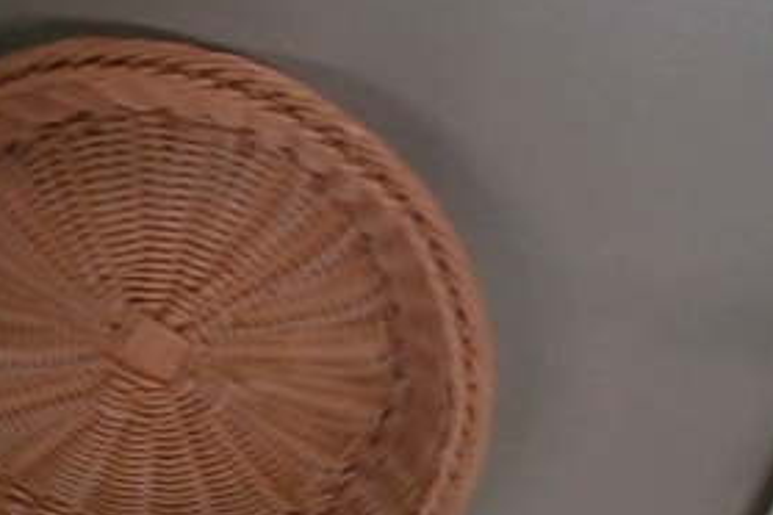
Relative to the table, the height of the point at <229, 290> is 2cm.
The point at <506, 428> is 0cm above the table.
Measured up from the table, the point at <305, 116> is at 6cm.
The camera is 45cm above the table.
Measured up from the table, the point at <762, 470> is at 0cm.
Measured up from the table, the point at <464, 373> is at 6cm.
